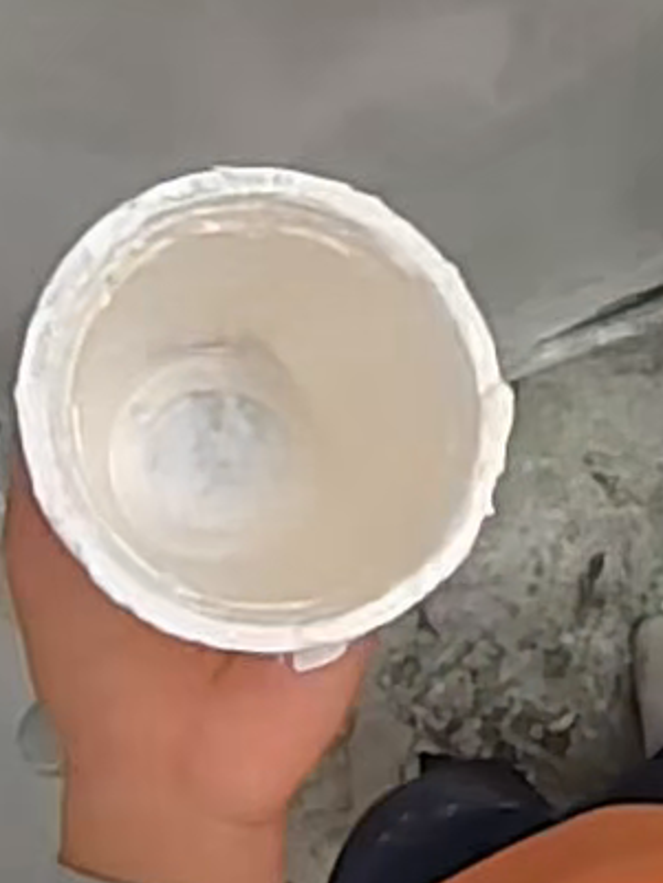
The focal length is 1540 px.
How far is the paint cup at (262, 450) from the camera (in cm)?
34.3
